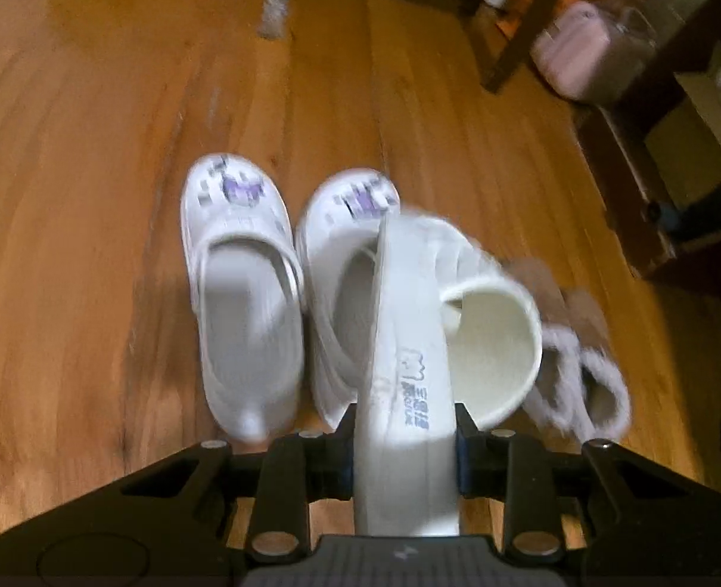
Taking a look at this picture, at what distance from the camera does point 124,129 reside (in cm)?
47.1

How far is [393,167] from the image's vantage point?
56.9 centimetres

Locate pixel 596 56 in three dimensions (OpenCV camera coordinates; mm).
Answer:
(455, -484, 703)

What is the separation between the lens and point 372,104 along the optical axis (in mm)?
619

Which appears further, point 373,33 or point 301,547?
point 373,33

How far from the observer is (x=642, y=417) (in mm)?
513

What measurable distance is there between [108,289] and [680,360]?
80.9 centimetres

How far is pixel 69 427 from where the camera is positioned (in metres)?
0.32

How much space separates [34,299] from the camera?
353 millimetres

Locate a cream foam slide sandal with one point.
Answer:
(418, 359)

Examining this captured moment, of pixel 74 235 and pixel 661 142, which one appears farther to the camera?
pixel 661 142

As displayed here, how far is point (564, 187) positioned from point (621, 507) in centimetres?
72.4

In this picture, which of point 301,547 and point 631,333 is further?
point 631,333

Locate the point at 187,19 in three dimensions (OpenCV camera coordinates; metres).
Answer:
(-0.299, -0.458, 0.600)

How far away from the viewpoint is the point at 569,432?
0.37 metres

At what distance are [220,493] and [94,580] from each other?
38 mm

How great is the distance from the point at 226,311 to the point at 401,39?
0.66 meters

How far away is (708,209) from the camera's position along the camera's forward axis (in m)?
0.56
